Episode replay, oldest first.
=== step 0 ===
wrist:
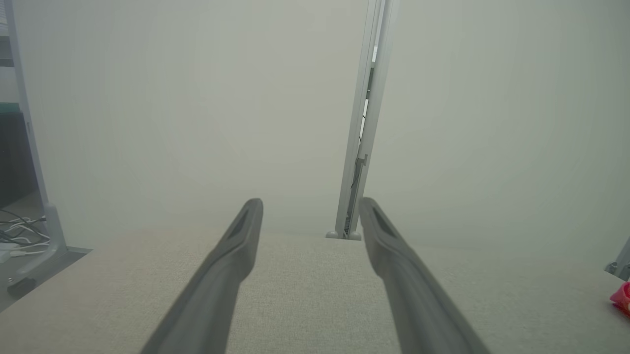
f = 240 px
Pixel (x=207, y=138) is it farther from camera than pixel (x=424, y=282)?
Yes
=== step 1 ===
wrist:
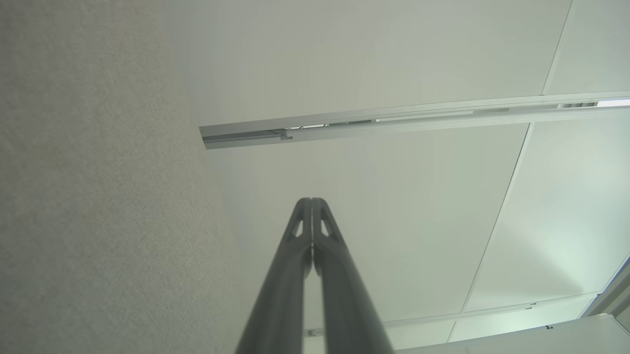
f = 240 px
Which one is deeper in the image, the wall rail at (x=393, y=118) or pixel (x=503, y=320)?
Pixel (x=503, y=320)
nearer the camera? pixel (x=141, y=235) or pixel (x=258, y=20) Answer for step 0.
Pixel (x=141, y=235)
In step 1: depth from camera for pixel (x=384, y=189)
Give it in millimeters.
790 mm
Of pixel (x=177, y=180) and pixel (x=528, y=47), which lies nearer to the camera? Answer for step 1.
Pixel (x=177, y=180)
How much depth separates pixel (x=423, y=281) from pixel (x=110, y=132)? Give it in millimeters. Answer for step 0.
622 mm
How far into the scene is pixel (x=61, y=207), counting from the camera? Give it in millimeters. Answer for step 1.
138 mm
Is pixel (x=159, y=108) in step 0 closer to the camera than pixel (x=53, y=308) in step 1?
No
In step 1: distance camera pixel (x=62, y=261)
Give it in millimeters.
134 mm
